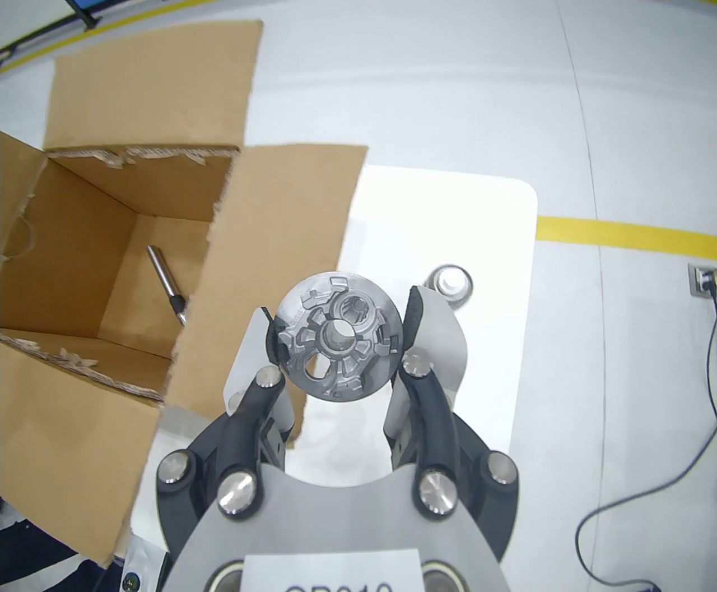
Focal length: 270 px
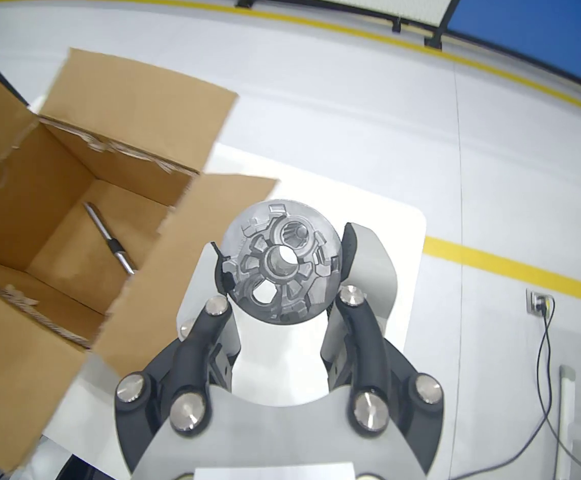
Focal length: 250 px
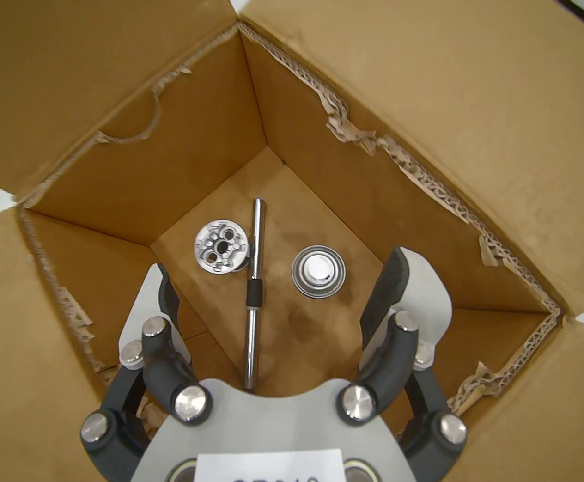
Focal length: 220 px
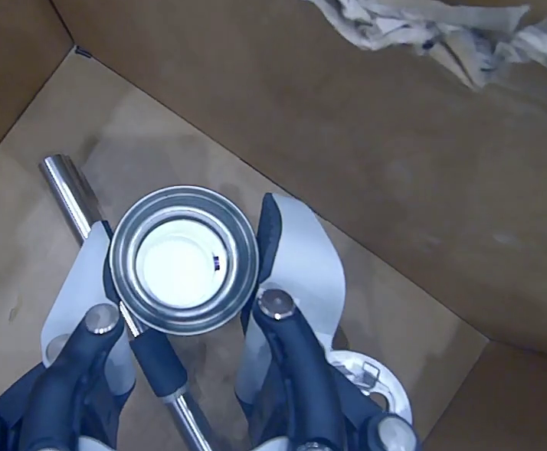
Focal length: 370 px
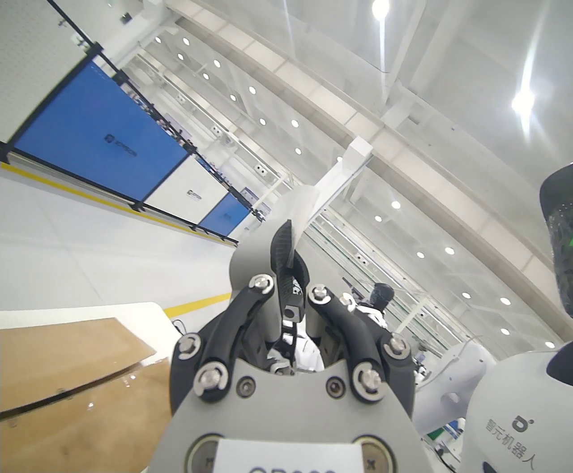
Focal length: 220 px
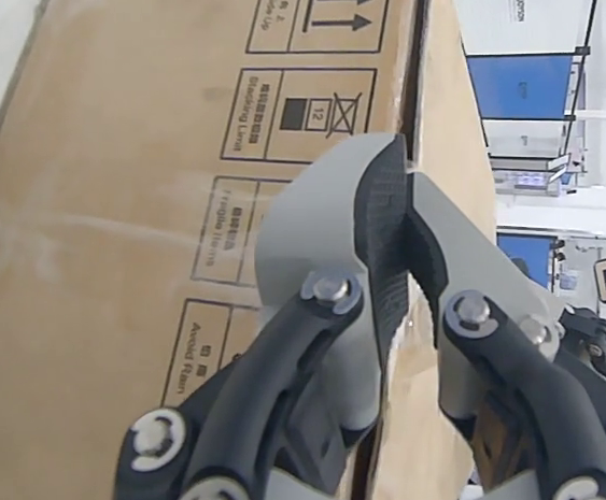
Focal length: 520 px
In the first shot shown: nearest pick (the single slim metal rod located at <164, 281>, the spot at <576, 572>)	the single slim metal rod located at <164, 281>
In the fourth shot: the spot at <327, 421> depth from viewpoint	73 millimetres
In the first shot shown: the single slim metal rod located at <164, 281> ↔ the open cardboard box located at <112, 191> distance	157 millimetres
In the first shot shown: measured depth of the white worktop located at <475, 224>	354 millimetres
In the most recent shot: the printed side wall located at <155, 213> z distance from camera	174 millimetres
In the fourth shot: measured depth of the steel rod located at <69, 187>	171 millimetres
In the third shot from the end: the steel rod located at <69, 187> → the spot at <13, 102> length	61 millimetres
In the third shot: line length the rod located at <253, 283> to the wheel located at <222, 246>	59 millimetres
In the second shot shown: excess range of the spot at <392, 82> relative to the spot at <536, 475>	752 millimetres
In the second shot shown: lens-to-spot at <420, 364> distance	889 millimetres
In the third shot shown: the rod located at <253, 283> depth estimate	262 millimetres
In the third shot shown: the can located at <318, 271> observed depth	268 millimetres
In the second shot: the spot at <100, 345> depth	240 millimetres
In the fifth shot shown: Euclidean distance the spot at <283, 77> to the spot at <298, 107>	1189 millimetres
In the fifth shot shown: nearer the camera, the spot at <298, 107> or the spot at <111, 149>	the spot at <111, 149>
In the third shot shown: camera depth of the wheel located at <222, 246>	240 millimetres
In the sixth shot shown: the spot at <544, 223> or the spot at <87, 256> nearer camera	the spot at <87, 256>
